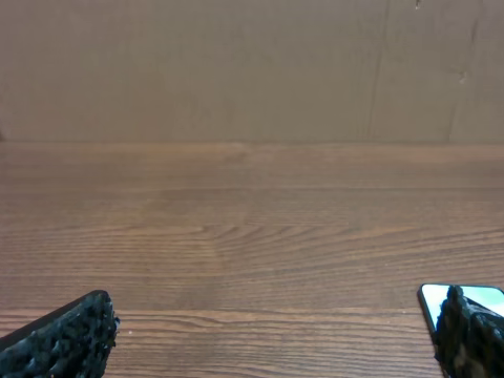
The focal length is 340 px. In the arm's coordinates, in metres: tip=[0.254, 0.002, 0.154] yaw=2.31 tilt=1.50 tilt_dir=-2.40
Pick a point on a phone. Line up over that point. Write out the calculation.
Phone: pixel (487, 295)
Spot straight below the gripper: below the image
Gap right in the image ≈ 0.186 m
Gap up in the image ≈ 0.149 m
Image right, in the arm's axes = (cos(yaw), sin(yaw)) = (cos(2.31), sin(2.31)) = (-0.674, 0.739)
Image up, in the arm's axes = (-sin(yaw), cos(yaw)) = (-0.739, -0.674)
Move = gap right × image right + gap up × image up = 0.186 × (-0.674, 0.739) + 0.149 × (-0.739, -0.674) = (-0.235, 0.037) m
New position = tip + move = (0.254, 0.002) + (-0.235, 0.037) = (0.019, 0.039) m
Length of the move = √((-0.235)² + 0.037²) = 0.238 m
Lined up before moving (within 0.02 m)? 0.238 ≥ 0.02, so no
